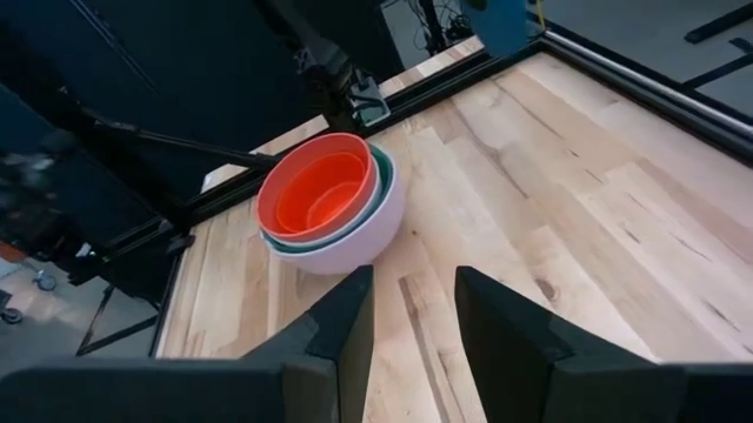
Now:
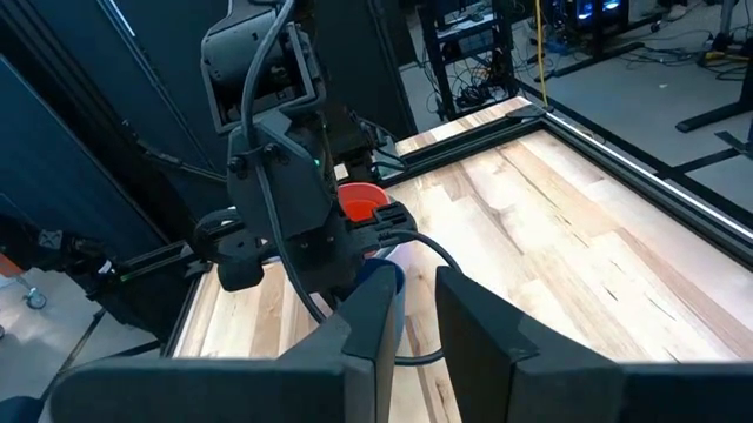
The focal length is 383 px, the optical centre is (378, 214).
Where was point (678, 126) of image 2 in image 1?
[687, 36]
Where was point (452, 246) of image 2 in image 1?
[447, 196]
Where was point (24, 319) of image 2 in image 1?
[38, 300]
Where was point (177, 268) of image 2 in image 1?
[161, 243]
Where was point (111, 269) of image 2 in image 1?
[90, 252]
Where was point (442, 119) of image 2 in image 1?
[432, 54]
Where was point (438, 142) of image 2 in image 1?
[426, 78]
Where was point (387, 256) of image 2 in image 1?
[373, 213]
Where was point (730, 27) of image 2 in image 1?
out of view
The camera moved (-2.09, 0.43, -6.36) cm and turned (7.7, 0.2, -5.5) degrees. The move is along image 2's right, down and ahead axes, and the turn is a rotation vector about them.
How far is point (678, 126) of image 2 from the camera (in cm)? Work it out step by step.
Same point in image 1: (687, 36)
Lens distortion: small
Corrected for the turn = (687, 36) rotated by (-7.7, -0.2, 5.5) degrees = (683, 124)
Shift in x = 683 - 678 = 5 px, too small to triangulate
Estimated depth ~ 218.3 cm
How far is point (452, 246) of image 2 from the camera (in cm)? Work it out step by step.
Same point in image 1: (447, 196)
Lens distortion: small
Corrected for the turn = (447, 196) rotated by (-7.7, -0.2, 5.5) degrees = (445, 254)
Shift in y = 254 - 246 = 8 px, too small to triangulate
Estimated depth ~ 57.0 cm
